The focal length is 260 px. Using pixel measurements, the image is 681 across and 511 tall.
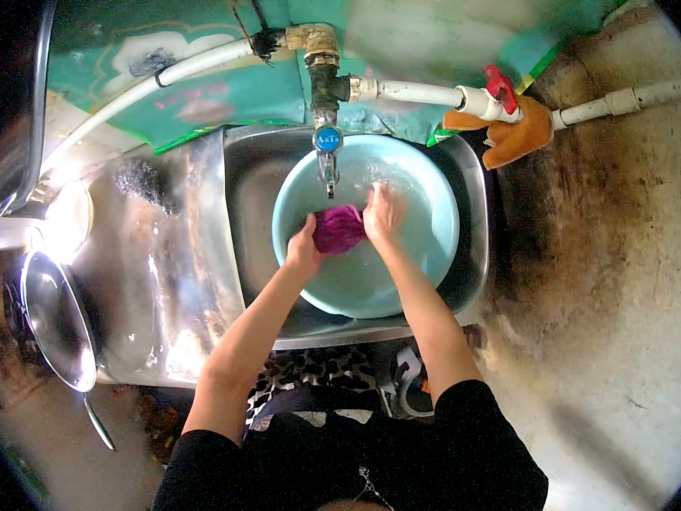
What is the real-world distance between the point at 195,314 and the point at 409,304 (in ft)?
1.21

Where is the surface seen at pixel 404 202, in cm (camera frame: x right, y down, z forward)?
(12.4, -10.4, 49.5)

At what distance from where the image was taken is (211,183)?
385mm

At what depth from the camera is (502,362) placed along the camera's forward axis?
0.55m

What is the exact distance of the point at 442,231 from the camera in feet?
1.57

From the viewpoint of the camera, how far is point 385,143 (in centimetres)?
45.4

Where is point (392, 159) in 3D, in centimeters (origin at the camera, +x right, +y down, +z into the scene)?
(9.9, -18.4, 47.1)

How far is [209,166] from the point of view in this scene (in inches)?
14.97

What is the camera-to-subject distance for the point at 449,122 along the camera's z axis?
1.092ft

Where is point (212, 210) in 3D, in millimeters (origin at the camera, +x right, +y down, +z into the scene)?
(-212, -74, 392)

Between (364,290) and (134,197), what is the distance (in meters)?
0.50

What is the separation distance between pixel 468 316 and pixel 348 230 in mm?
290

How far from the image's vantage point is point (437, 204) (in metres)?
0.47

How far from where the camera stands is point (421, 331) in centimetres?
35.7

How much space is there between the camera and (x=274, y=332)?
1.222ft
